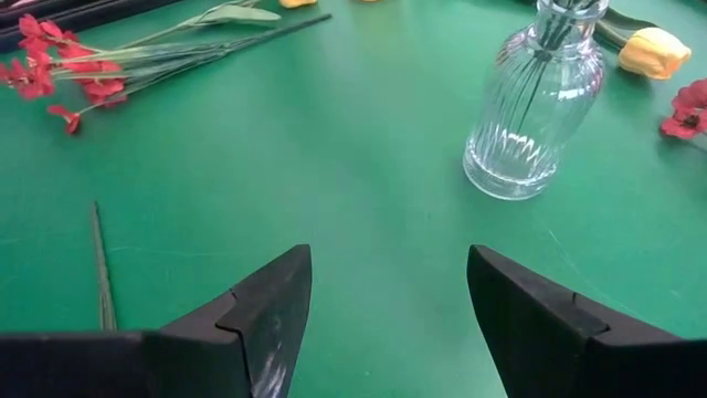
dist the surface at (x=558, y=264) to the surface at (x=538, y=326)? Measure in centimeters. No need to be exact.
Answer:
18 centimeters
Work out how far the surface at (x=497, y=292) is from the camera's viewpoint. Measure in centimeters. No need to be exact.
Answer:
9 centimeters
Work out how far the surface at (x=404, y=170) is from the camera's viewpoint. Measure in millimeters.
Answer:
279 millimeters
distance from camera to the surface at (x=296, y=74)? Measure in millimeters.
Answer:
357 millimeters
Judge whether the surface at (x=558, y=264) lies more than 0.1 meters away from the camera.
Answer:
yes
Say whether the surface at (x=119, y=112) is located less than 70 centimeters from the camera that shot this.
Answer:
yes
